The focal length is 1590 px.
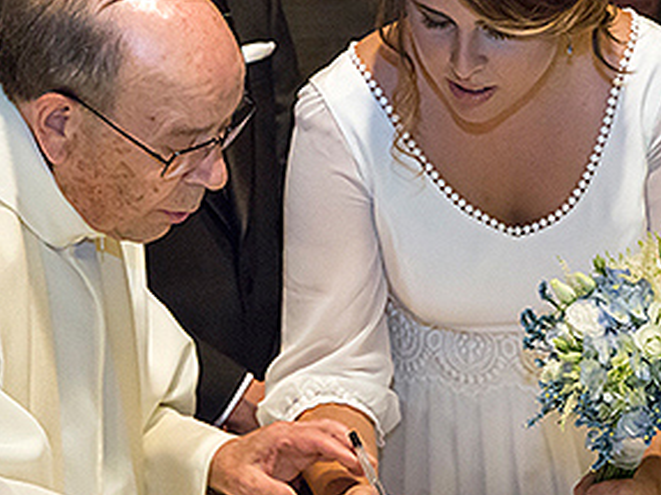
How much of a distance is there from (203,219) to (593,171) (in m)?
0.93

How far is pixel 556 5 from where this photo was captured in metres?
2.57

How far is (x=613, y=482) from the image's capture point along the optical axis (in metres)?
2.33

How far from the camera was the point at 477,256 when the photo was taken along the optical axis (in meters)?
2.91

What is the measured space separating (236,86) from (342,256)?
0.74 meters

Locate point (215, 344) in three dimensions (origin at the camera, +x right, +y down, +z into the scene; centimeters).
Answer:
(-25, 21, 344)

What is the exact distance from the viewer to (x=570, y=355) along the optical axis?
2151mm

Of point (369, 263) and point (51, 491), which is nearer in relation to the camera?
point (51, 491)

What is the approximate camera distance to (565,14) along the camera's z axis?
2.59 meters

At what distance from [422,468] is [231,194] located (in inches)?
29.8

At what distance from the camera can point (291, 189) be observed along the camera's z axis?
2.88 metres

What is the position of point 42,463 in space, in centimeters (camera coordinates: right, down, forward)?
(-37, 27, 206)

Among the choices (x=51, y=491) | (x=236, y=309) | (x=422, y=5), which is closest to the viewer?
(x=51, y=491)

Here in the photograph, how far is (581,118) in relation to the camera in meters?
2.93

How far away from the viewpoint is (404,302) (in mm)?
2981

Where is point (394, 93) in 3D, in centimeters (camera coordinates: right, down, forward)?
(12, -29, 295)

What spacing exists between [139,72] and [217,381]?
1.04 metres

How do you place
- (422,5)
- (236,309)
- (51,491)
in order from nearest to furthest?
(51,491) < (422,5) < (236,309)

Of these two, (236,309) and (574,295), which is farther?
(236,309)

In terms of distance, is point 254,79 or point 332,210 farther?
point 254,79

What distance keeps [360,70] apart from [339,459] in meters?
0.81

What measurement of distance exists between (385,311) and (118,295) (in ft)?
2.24

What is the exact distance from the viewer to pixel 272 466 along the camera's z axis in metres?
2.55
